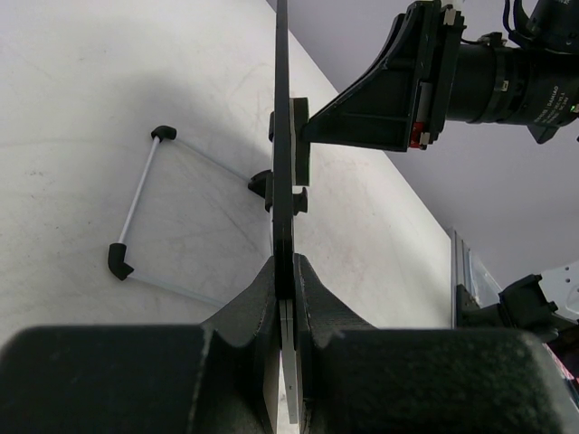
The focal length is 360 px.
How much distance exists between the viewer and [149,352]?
0.105ft

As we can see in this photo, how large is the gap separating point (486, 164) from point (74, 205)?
0.77 m

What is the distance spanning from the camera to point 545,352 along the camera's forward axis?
3.2 centimetres

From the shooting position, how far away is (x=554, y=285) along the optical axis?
503mm

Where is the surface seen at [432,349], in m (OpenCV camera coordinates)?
(0.013, 0.012, 0.032)

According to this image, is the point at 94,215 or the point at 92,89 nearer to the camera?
the point at 94,215

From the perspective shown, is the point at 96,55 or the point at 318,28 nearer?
the point at 96,55

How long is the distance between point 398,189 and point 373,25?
334 mm

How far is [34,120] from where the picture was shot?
0.25 meters

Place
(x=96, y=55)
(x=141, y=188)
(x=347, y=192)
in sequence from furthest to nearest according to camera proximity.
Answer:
1. (x=347, y=192)
2. (x=96, y=55)
3. (x=141, y=188)

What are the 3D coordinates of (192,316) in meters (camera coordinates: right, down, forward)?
(-0.075, 0.070, 0.266)

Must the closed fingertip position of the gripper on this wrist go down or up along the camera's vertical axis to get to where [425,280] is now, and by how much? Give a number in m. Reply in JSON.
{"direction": "down", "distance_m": 0.081}

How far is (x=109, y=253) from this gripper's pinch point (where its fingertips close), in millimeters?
154

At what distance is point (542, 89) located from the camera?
0.820 feet

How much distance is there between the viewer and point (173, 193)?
30.9cm

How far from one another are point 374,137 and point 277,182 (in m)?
0.18

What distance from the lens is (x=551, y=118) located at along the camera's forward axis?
0.26 m

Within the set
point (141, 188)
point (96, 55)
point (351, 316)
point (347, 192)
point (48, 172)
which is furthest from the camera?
point (347, 192)

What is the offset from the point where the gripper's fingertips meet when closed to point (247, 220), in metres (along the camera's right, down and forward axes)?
(-0.043, -0.020, 0.210)

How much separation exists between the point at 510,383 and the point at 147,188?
30.0cm

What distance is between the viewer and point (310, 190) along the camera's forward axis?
47.2 cm

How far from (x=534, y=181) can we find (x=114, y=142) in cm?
79.4

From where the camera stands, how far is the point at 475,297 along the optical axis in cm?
72.4

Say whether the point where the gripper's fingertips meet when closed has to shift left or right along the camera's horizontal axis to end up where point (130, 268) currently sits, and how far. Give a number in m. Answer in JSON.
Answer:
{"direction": "left", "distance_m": 0.111}

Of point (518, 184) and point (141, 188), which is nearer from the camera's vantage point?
point (141, 188)

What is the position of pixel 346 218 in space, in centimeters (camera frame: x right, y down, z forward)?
(7.7, -0.6, 50.3)

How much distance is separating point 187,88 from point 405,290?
403mm
